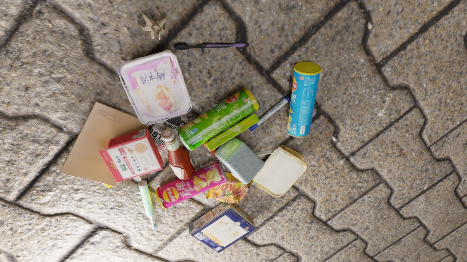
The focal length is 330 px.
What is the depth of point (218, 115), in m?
0.852
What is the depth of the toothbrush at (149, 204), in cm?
106.2
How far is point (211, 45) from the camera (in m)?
0.804
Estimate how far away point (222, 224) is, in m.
1.179
